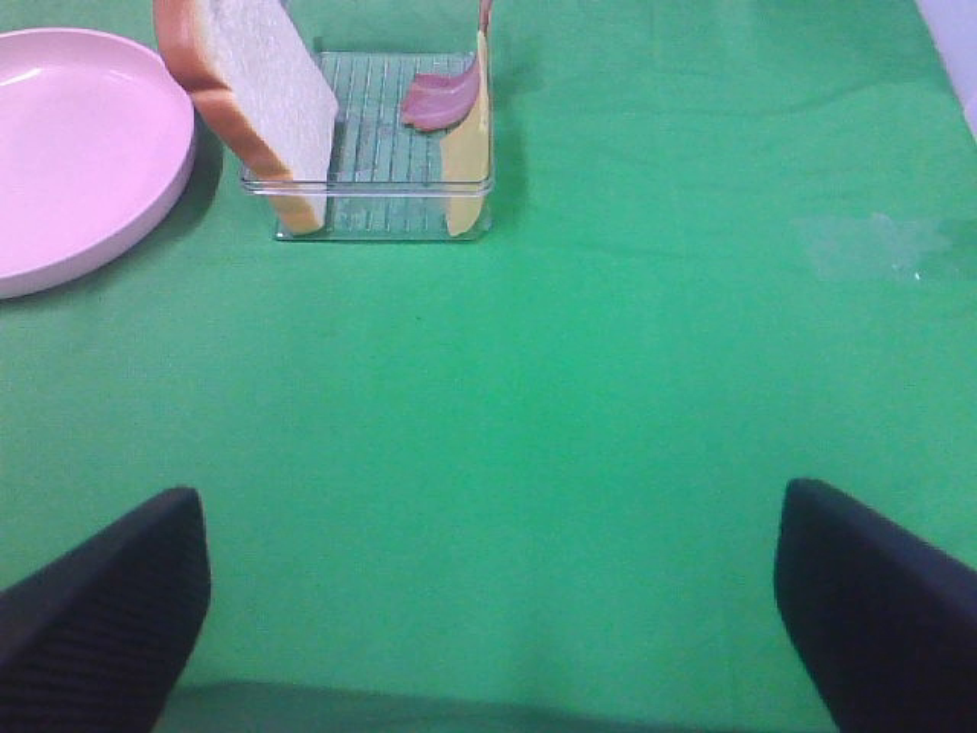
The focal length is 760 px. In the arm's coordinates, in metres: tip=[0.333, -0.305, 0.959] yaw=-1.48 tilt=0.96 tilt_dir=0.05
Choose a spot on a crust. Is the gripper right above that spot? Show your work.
Crust: pixel (272, 168)
Where the gripper would land: (444, 731)
Offset right in the image ≈ -0.094 m
Offset up in the image ≈ 0.248 m
Image right, in the arm's axes = (cos(yaw), sin(yaw)) = (cos(-1.48), sin(-1.48)) = (0.091, -0.996)
Image up, in the arm's axes = (-sin(yaw), cos(yaw)) = (0.996, 0.091)
Move = offset right × image right + offset up × image up = -0.094 × (0.091, -0.996) + 0.248 × (0.996, 0.091) = (0.238, 0.116) m
Goal = tip + move = (0.333, -0.305) + (0.238, 0.116) = (0.571, -0.189) m
Distance to move = √(0.238² + 0.116²) = 0.265 m
Lined up (within 0.02 m)? 0.265 ≥ 0.02, so no
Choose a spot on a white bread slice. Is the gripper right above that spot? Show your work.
White bread slice: pixel (238, 57)
Where the gripper would land: (444, 731)
Offset right in the image ≈ -0.107 m
Offset up in the image ≈ 0.274 m
Image right, in the arm's axes = (cos(yaw), sin(yaw)) = (cos(-1.48), sin(-1.48)) = (0.091, -0.996)
Image up, in the arm's axes = (-sin(yaw), cos(yaw)) = (0.996, 0.091)
Move = offset right × image right + offset up × image up = -0.107 × (0.091, -0.996) + 0.274 × (0.996, 0.091) = (0.263, 0.132) m
Goal = tip + move = (0.333, -0.305) + (0.263, 0.132) = (0.596, -0.173) m
Distance to move = √(0.263² + 0.132²) = 0.294 m
Lined up (within 0.02 m)? 0.294 ≥ 0.02, so no
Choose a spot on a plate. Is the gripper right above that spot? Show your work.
Plate: pixel (96, 118)
Where the gripper would land: (444, 731)
Offset right in the image ≈ -0.211 m
Offset up in the image ≈ 0.321 m
Image right, in the arm's axes = (cos(yaw), sin(yaw)) = (cos(-1.48), sin(-1.48)) = (0.091, -0.996)
Image up, in the arm's axes = (-sin(yaw), cos(yaw)) = (0.996, 0.091)
Move = offset right × image right + offset up × image up = -0.211 × (0.091, -0.996) + 0.321 × (0.996, 0.091) = (0.301, 0.239) m
Goal = tip + move = (0.333, -0.305) + (0.301, 0.239) = (0.634, -0.066) m
Distance to move = √(0.301² + 0.239²) = 0.384 m
Lined up (within 0.02 m)? 0.384 ≥ 0.02, so no
